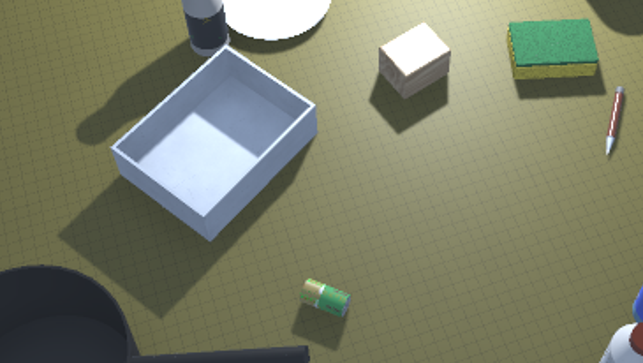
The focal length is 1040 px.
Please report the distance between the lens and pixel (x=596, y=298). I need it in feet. 3.8
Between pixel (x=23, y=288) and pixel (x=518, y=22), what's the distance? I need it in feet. 2.2
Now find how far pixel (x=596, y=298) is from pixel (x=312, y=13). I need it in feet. 1.7
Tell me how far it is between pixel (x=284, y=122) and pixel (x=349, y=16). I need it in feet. 0.6
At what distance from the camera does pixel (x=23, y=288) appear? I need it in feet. 3.6
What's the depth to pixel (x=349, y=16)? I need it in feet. 4.5
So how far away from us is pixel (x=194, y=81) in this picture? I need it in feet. 4.1
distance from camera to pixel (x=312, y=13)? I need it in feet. 4.4
